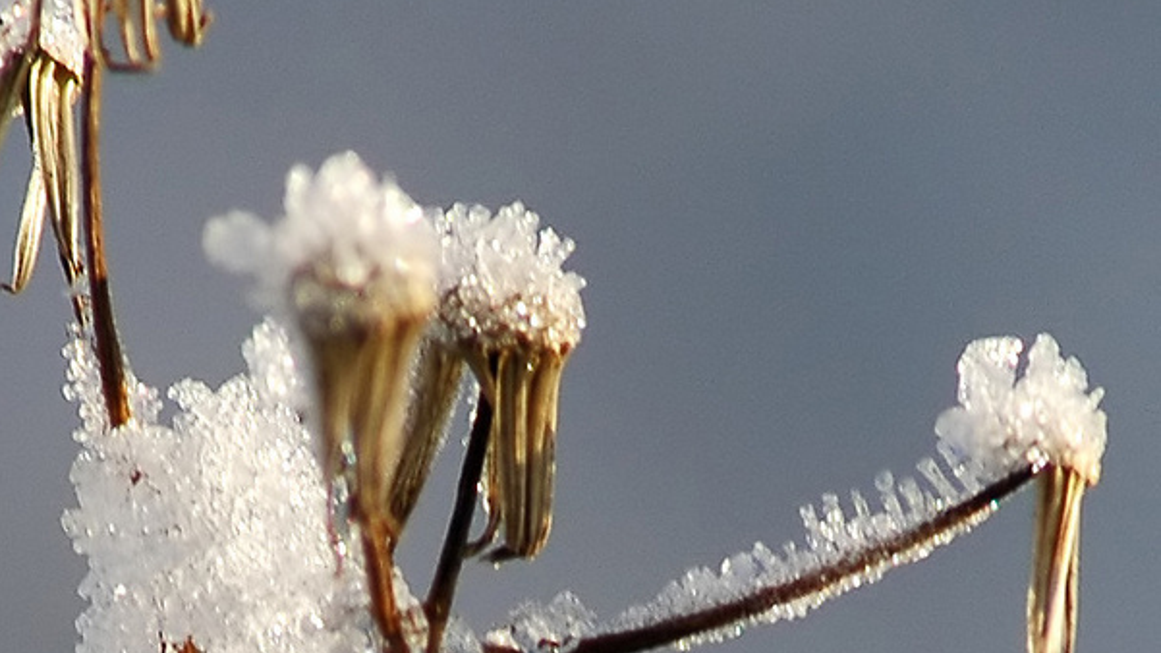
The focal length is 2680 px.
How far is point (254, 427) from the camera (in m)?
0.096
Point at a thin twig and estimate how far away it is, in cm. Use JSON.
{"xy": [744, 607], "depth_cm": 8.6}
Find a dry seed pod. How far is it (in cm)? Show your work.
Pixel: (510, 354)
Edges: (499, 211), (526, 555)
Size in pixels = sqrt((526 - 499)**2 + (555 - 211)**2) = 345 px
Physical size ~ 1.1 cm
Depth = focal length * physical size / size in pixels = 2680 * 1.1 / 345 = 8.5 cm
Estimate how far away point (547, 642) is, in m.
0.086
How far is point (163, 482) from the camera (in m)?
0.093
